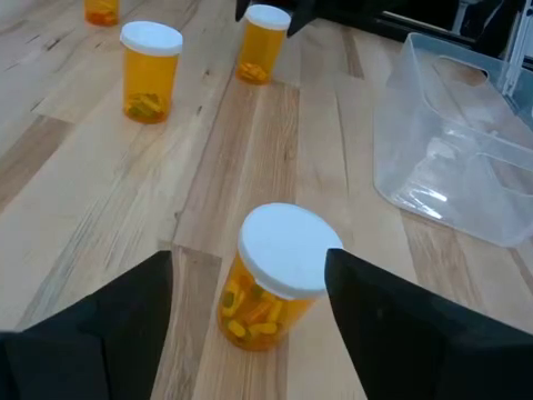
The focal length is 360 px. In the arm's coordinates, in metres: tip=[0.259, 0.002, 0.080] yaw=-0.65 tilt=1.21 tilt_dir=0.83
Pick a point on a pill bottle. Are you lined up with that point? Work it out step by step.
Pill bottle: pixel (275, 283)
Spot straight below the gripper: (196, 388)
Gap right in the picture ~ 0.019 m
Gap up in the picture ~ 0.015 m
Picture right, in the arm's axes = (cos(yaw), sin(yaw)) = (cos(-0.65), sin(-0.65)) = (0.796, -0.605)
Picture up, in the arm's axes = (-sin(yaw), cos(yaw)) = (0.605, 0.796)
Move = gap right * picture right + gap up * picture up = 0.019 * (0.796, -0.605) + 0.015 * (0.605, 0.796) = (0.024, 0.000) m
Target = tip + move = (0.259, 0.002) + (0.024, 0.000) = (0.283, 0.002) m
Length of the move = sqrt(0.024**2 + 0.000**2) = 0.024 m
Lined up (within 0.02 m)? 0.024 >= 0.02, so no
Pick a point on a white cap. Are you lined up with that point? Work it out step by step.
White cap: pixel (288, 238)
Spot straight below the gripper: (196, 388)
Gap right in the picture ~ 0.025 m
Gap up in the picture ~ 0.037 m
Picture right, in the arm's axes = (cos(yaw), sin(yaw)) = (cos(-0.65), sin(-0.65)) = (0.796, -0.605)
Picture up, in the arm's axes = (-sin(yaw), cos(yaw)) = (0.605, 0.796)
Move = gap right * picture right + gap up * picture up = 0.025 * (0.796, -0.605) + 0.037 * (0.605, 0.796) = (0.042, 0.014) m
Target = tip + move = (0.259, 0.002) + (0.042, 0.014) = (0.301, 0.016) m
Length of the move = sqrt(0.042**2 + 0.014**2) = 0.044 m
Lined up (within 0.02 m)? 0.044 >= 0.02, so no
